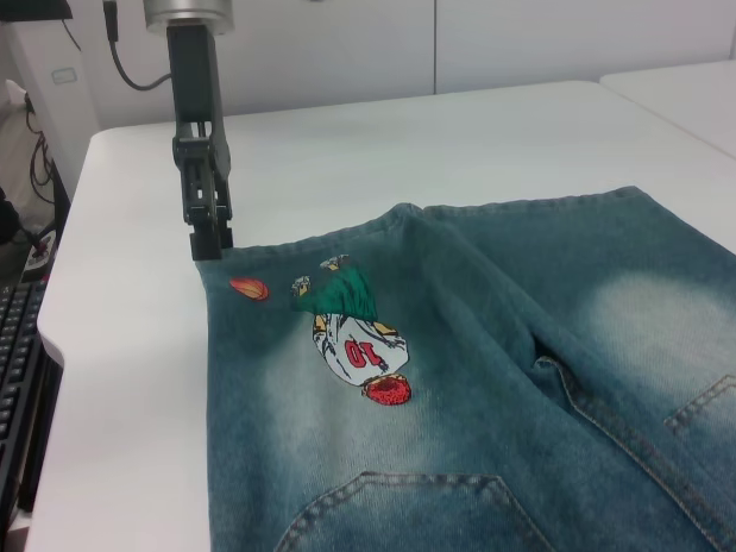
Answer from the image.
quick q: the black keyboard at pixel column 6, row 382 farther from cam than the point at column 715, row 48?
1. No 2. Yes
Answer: 1
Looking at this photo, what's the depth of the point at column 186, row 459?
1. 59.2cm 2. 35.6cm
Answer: 2
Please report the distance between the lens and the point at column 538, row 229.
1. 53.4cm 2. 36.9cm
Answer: 1
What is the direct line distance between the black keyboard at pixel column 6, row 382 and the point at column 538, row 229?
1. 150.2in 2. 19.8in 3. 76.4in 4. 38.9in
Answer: 2
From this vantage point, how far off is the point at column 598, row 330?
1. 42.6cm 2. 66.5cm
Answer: 1
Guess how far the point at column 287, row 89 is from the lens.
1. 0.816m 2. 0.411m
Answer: 1
